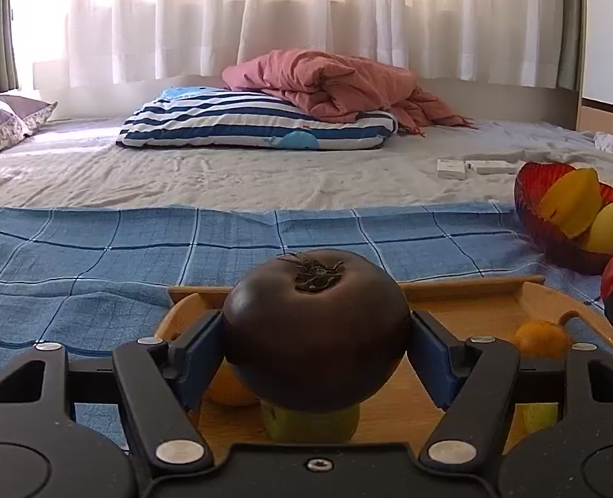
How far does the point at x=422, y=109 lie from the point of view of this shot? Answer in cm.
The point at x=422, y=109 sits about 148.3 cm away.

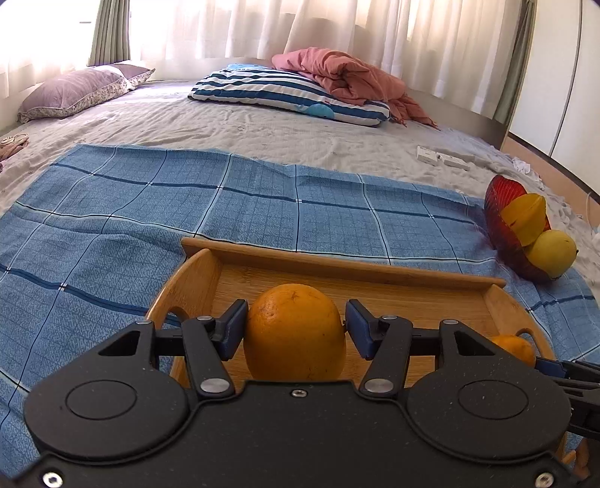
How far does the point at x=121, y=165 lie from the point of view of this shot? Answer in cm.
The point at x=121, y=165 sits about 37.3 cm away.

